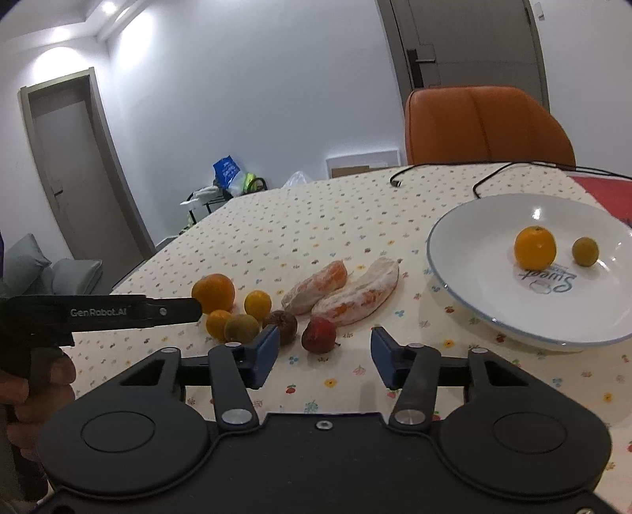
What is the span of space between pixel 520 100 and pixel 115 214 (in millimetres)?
3021

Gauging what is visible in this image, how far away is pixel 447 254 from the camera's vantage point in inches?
8.61

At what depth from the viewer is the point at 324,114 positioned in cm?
164.5

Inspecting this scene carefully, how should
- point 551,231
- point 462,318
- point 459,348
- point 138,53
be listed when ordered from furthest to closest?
point 138,53
point 551,231
point 462,318
point 459,348

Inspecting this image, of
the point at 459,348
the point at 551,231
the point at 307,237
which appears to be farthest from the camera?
the point at 307,237

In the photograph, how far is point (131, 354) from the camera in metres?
0.242

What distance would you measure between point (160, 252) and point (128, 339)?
241 mm

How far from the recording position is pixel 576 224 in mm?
207

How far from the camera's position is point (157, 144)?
210.8 cm

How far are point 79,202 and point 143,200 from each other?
0.683 metres

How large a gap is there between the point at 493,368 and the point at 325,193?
0.469 metres

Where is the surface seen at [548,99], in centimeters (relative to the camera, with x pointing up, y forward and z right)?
(91.9, 111.8, 127.2)

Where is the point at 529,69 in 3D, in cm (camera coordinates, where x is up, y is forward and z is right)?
(107.2, 108.1, 114.9)

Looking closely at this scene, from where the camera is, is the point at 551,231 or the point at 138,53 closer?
the point at 551,231

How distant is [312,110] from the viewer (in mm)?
1655

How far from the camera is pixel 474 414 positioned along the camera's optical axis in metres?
0.053

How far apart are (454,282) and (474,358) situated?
0.119 metres

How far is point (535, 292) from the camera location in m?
0.185

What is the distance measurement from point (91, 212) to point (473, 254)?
2.858 m

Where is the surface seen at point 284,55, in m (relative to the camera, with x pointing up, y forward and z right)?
(1.266, 1.486, -0.248)

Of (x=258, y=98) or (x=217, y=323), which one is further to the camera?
(x=258, y=98)

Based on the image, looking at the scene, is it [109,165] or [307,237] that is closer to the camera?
[307,237]

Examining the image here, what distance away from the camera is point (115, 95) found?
6.271 feet
